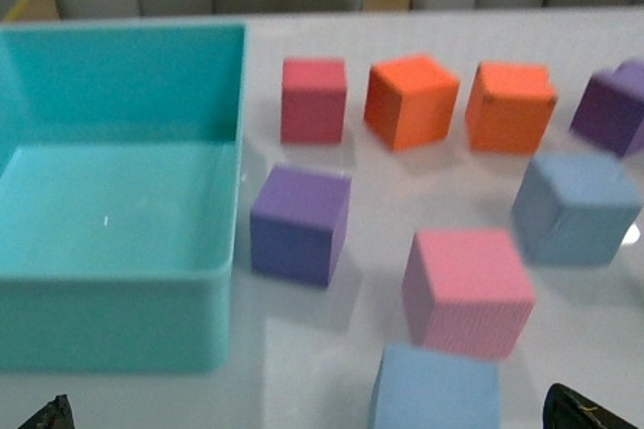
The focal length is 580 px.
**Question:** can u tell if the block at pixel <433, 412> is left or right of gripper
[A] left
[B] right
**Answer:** B

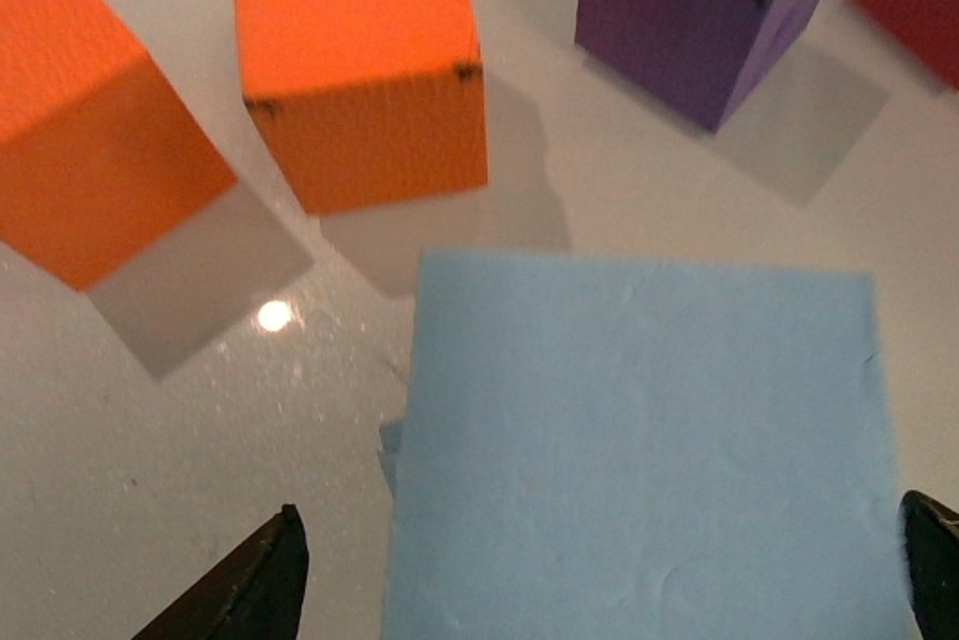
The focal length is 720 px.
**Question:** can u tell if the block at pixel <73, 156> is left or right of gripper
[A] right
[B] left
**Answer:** B

